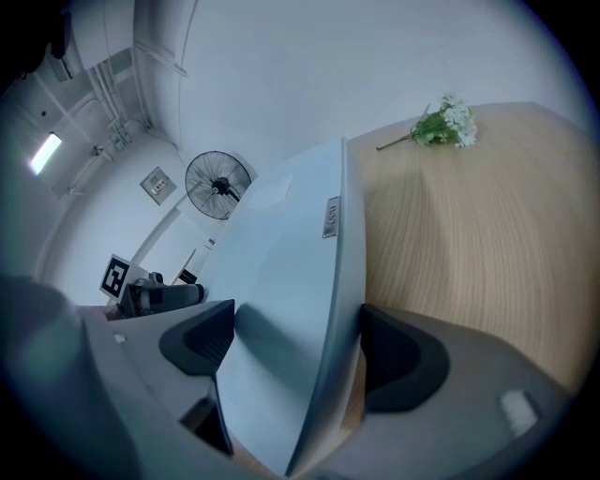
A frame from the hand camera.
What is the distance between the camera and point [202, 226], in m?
~2.308 m

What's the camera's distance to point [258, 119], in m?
~0.772 m

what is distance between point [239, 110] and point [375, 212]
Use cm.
~114.1 cm

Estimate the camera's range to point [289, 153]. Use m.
~0.899 m

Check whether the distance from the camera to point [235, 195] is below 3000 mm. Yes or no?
yes

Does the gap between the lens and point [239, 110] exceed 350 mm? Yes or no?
yes

